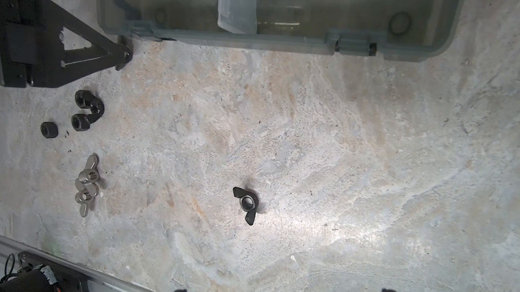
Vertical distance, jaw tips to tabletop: 13.9 cm
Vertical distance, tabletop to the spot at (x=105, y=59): 2.8 cm
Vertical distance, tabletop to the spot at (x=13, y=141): 0.0 cm
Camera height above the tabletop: 21.6 cm
